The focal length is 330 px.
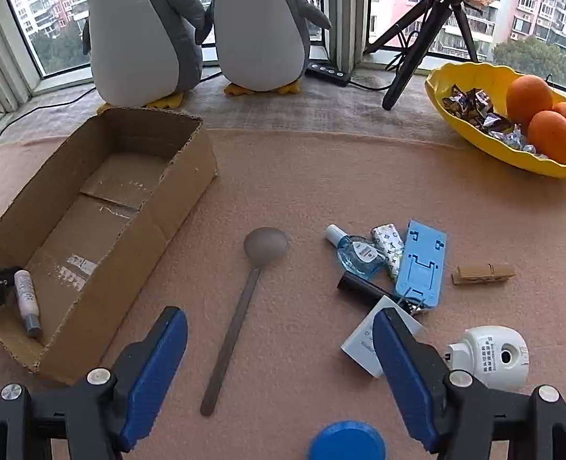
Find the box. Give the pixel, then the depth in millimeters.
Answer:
[103, 225], 303 millimeters

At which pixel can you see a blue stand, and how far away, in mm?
(423, 264), 244 mm

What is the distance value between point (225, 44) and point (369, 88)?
8.10 inches

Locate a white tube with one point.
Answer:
(27, 301)

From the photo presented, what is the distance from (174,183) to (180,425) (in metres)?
0.19

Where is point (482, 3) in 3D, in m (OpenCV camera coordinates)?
(0.253, -0.284, 0.279)

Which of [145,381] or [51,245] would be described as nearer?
[145,381]

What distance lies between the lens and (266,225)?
0.29 meters

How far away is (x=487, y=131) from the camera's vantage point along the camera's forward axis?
1.078ft

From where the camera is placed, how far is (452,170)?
0.32 meters

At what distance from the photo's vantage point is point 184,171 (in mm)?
271

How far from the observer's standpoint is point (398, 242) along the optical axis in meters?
0.26

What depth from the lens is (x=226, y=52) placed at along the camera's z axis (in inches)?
14.93

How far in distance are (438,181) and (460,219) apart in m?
0.05

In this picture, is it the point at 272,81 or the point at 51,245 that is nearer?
the point at 51,245

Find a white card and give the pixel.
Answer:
(365, 344)

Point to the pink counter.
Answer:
(516, 325)

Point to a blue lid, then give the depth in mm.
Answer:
(347, 455), 169 mm

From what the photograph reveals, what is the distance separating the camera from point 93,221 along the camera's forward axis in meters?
0.31

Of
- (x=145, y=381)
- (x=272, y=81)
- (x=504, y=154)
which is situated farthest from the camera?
(x=272, y=81)

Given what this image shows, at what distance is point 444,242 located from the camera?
10.21 inches

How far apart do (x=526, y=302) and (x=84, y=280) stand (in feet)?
1.33

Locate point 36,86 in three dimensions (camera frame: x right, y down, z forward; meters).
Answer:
(-0.575, -0.333, 0.545)
